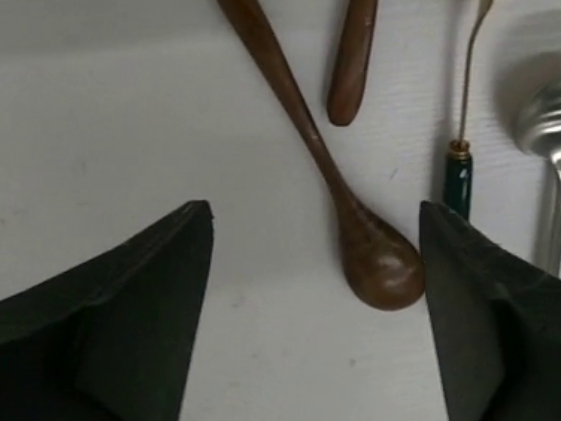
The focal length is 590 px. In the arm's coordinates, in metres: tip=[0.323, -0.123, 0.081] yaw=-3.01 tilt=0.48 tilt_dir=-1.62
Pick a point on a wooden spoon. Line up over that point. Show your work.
Wooden spoon: pixel (376, 260)
Going straight down, the gripper lands at: (300, 122)
Error right in the picture ≈ 0.029 m
Error up in the picture ≈ -0.060 m
Picture right, in the arm's axes = (cos(yaw), sin(yaw)) = (cos(-3.01), sin(-3.01)) = (-0.991, -0.131)
Picture up, in the arm's axes = (-sin(yaw), cos(yaw)) = (0.131, -0.991)
Move = error right × picture right + error up × picture up = 0.029 × (-0.991, -0.131) + (-0.060) × (0.131, -0.991) = (-0.037, 0.056) m
Target = tip + move = (0.323, -0.123) + (-0.037, 0.056) = (0.286, -0.067) m
Length of the move = √((-0.037)² + 0.056²) = 0.067 m
Lined up to begin with (within 0.02 m)? 0.067 ≥ 0.02, so no
